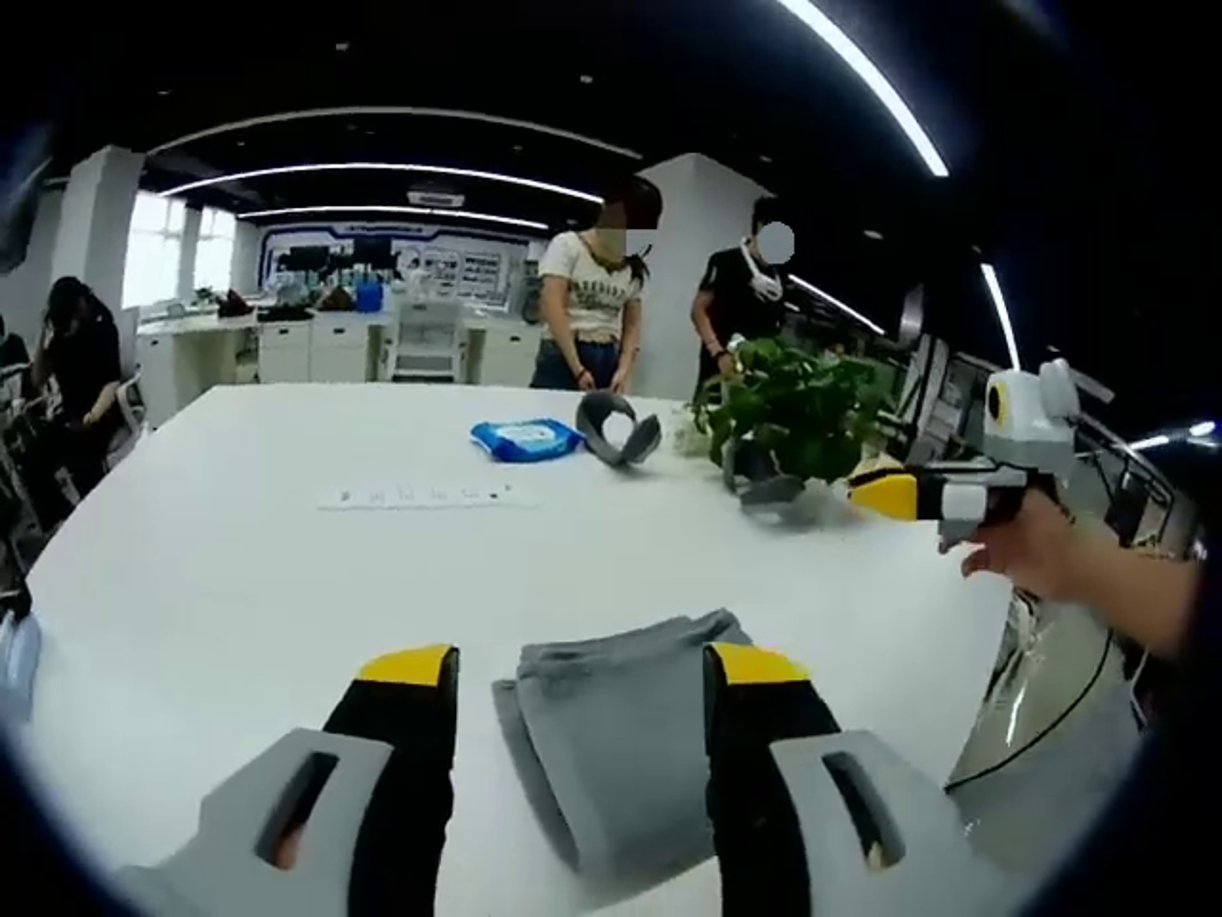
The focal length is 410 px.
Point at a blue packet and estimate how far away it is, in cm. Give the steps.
Location: (527, 440)
Endpoints: (474, 440), (583, 440)
Apparent size = 583 - 474 = 109 px
Actual size ~ 19.5 cm
Distance from the camera = focal length * actual size / apparent size = 410 * 19.5 / 109 = 73.3 cm
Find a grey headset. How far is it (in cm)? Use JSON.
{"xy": [596, 405], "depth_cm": 76.9}
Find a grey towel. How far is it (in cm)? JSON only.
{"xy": [600, 715], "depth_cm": 24.5}
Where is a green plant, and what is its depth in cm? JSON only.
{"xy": [808, 405], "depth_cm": 61.4}
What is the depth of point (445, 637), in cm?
29.6
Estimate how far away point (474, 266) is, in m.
5.210
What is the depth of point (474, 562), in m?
0.394
